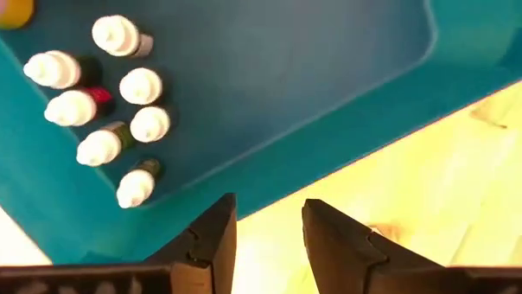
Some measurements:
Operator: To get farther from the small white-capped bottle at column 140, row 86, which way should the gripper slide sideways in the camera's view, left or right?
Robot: right
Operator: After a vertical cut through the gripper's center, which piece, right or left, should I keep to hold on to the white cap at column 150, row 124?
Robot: left
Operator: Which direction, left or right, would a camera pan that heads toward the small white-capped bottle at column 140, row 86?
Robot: left
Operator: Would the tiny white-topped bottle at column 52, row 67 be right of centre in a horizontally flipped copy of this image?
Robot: yes
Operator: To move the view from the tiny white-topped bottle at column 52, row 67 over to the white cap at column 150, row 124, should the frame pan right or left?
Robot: right
